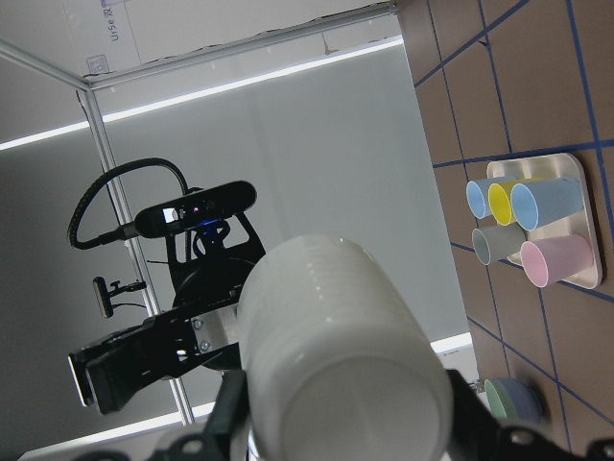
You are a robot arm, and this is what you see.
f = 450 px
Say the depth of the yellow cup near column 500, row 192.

77.6 centimetres

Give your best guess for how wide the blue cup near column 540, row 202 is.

6.4 centimetres

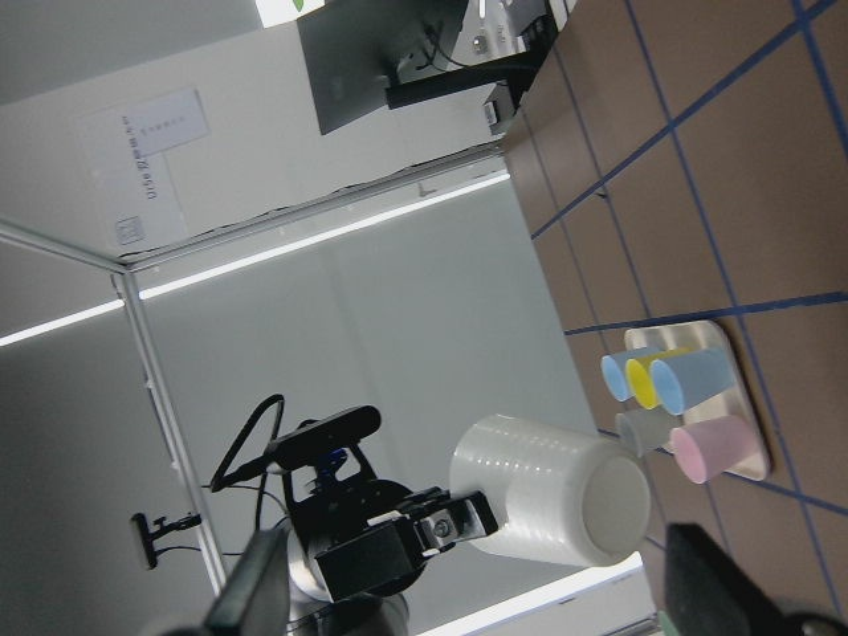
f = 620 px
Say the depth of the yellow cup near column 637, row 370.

90.0 centimetres

